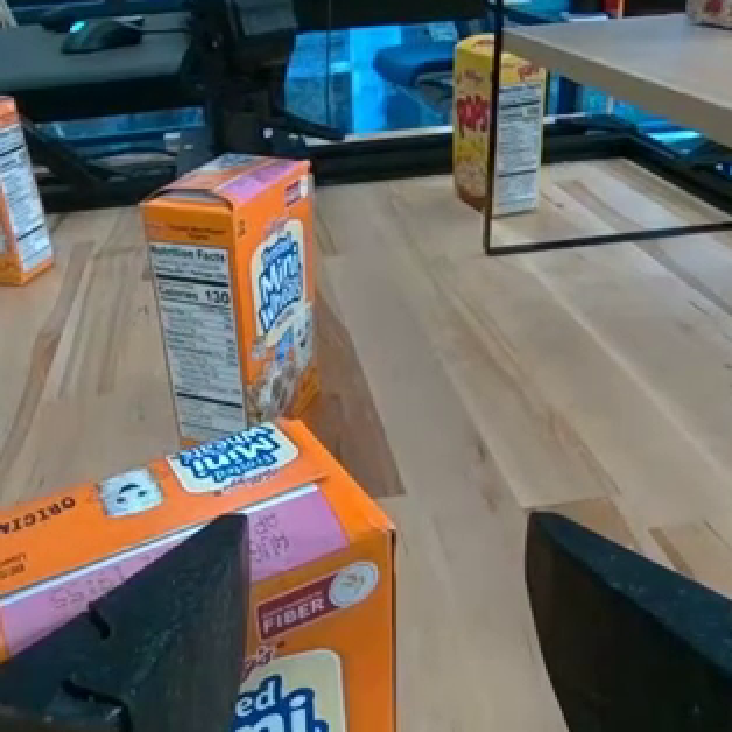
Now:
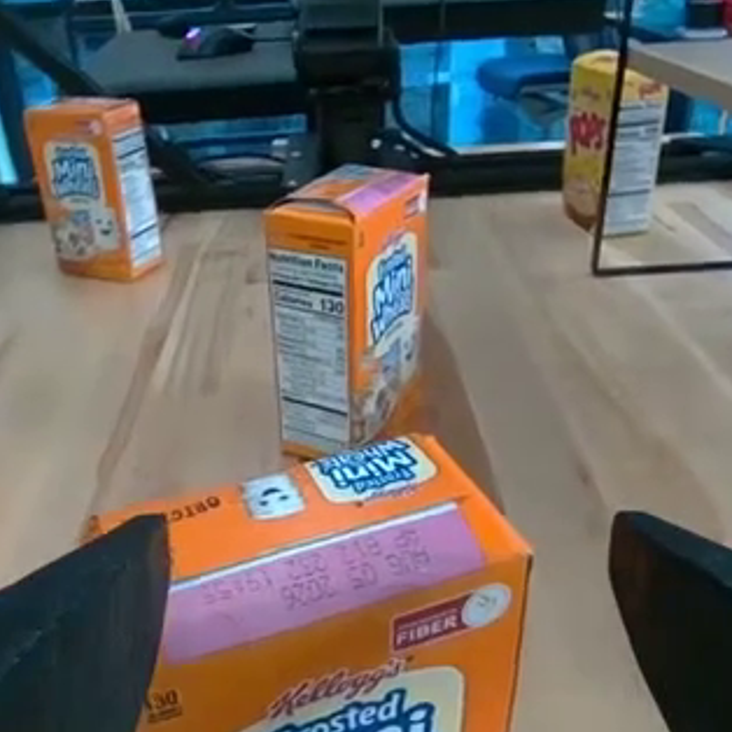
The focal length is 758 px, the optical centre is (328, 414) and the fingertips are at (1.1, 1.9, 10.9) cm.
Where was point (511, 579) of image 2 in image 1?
[376, 556]
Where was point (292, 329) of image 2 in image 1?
[180, 323]
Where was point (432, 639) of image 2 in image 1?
[301, 624]
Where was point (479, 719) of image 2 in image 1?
[362, 698]
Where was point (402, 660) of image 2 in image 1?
[272, 648]
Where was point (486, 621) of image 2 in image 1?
[355, 600]
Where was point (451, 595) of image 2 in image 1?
[314, 578]
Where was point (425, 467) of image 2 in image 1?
[287, 451]
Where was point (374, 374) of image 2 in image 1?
[267, 363]
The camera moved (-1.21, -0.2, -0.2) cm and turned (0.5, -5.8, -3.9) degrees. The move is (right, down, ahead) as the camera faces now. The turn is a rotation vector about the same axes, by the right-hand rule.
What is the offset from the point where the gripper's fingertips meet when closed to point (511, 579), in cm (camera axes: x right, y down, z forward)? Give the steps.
In image 1: (376, 556)
Lens distortion: small
Without the rotation = (376, 556) rotated by (-0.5, 5.8, 3.9) degrees = (444, 570)
Disparity in x = 444 - 511 = -67 px
Pixels from centre = 444 - 328 = 116 px
Depth = (focal length · move right - pixels from centre · move ahead) / disparity = (758 · (-1.21) - 116 · (-0.2)) / (-67) = (-917.18 - (-23.2)) / (-67) = -893.98 / (-67) = 13.3 cm
Right of the camera = (x - centre x) · depth / focal length = (511 - 328) · 13.3 / 758 = 3.2 cm
Down from the camera = (y - centre y) · depth / focal length = (579 - 414) · 13.3 / 758 = 2.9 cm
Offset = (right, down, depth) - fingertips = (3.2, 2.9, 13.3) - (1.1, 1.9, 10.9) = (2.1, 1.0, 2.4) cm
Between the fingers? no
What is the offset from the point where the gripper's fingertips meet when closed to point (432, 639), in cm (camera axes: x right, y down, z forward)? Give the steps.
In image 1: (301, 624)
Lens distortion: small
Without the rotation = (301, 624) rotated by (-0.5, 5.8, 3.9) degrees = (363, 632)
Disparity in x = 363 - 432 = -69 px
Pixels from centre = 363 - 328 = 35 px
Depth = (focal length · move right - pixels from centre · move ahead) / disparity = (758 · (-1.21) - 35 · (-0.2)) / (-69) = (-917.18 - (-7)) / (-69) = -910.18 / (-69) = 13.2 cm
Right of the camera = (x - centre x) · depth / focal length = (432 - 328) · 13.2 / 758 = 1.8 cm
Down from the camera = (y - centre y) · depth / focal length = (639 - 414) · 13.2 / 758 = 3.9 cm
Offset = (right, down, depth) - fingertips = (1.8, 3.9, 13.2) - (1.1, 1.9, 10.9) = (0.7, 2.0, 2.3) cm
Between the fingers? no
